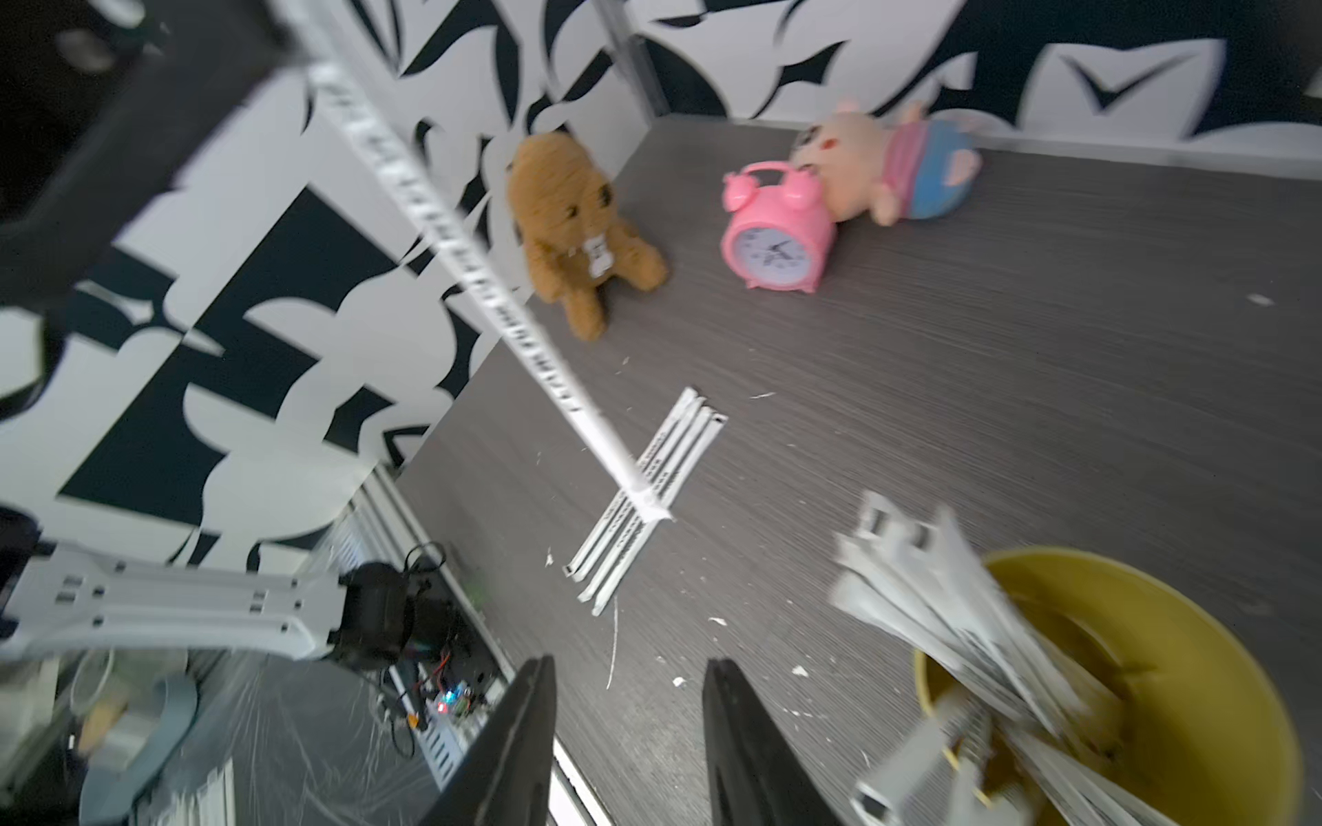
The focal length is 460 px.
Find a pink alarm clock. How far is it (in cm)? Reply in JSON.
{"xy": [778, 239], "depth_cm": 45.8}
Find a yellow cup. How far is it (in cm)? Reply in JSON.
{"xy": [1117, 606], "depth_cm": 22.5}
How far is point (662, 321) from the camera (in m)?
0.593
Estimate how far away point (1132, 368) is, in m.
0.349
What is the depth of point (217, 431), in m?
0.591
